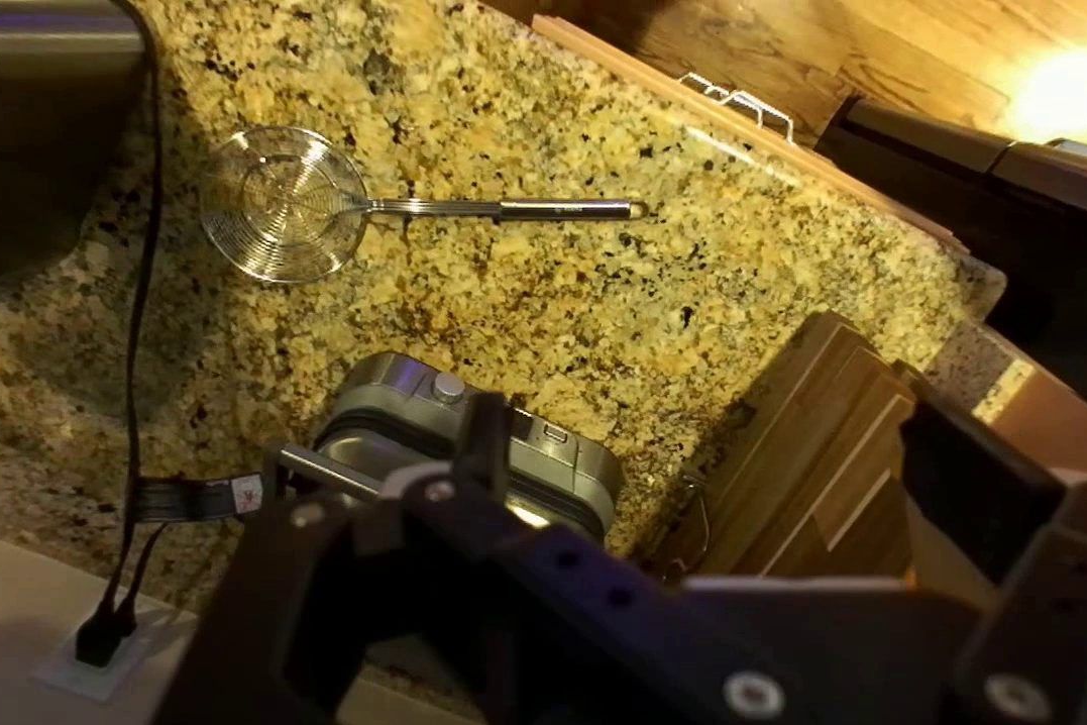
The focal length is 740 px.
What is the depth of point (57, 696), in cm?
65.2
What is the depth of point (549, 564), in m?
0.09
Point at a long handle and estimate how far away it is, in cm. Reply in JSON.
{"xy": [412, 208], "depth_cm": 69.2}
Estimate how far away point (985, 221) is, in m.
0.84
